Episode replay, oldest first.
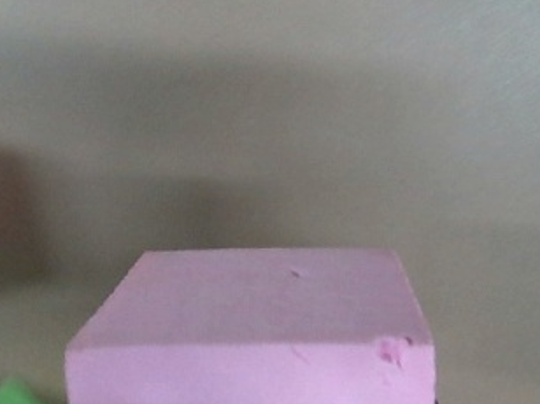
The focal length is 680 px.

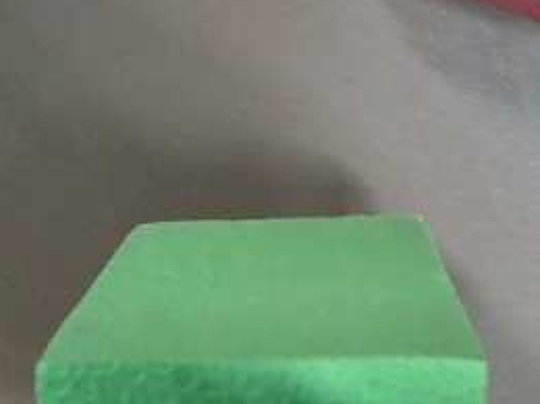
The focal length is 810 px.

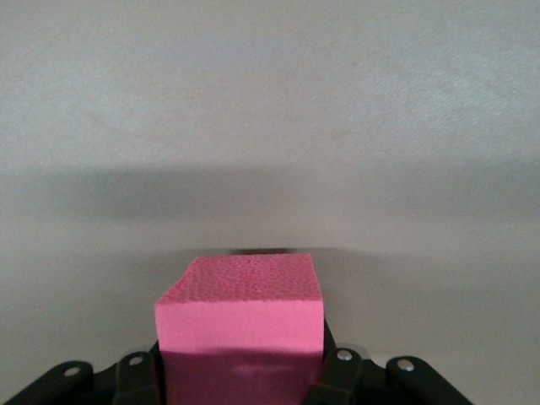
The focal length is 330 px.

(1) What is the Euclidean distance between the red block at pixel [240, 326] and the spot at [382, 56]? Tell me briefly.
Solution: Around 14.9 centimetres, point to point.
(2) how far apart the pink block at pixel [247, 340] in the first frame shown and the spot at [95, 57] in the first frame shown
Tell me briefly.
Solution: Roughly 21.4 centimetres.
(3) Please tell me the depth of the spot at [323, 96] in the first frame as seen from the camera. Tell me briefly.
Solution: 29.0 centimetres, roughly.
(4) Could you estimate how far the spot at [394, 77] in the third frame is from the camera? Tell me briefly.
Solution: About 17.1 centimetres.
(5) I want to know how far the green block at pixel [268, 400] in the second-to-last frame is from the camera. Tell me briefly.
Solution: 11.5 centimetres.
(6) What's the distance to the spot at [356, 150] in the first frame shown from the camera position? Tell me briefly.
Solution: 29.3 centimetres or so.
